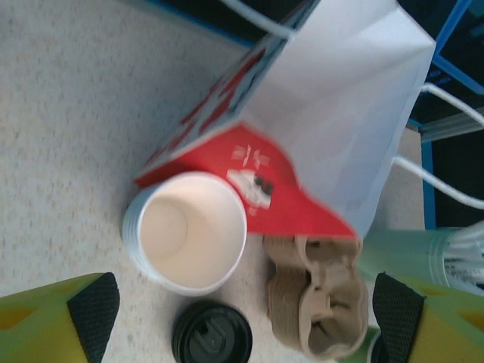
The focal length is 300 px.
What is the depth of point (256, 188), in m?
0.213
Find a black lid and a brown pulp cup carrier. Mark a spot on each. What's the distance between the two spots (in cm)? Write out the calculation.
Black lid: at (212, 333), depth ≈ 35.3 cm
Brown pulp cup carrier: at (308, 317), depth ≈ 34.6 cm
Offset across the image ≈ 11.5 cm
Depth offset = 35.3 - 34.6 = 0.7 cm
Straight-line distance = √(offset across the image² + depth offset²) = √(11.5² + 0.7²) = 11.5 cm
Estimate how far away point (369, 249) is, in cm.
53.7
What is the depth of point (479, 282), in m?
0.459
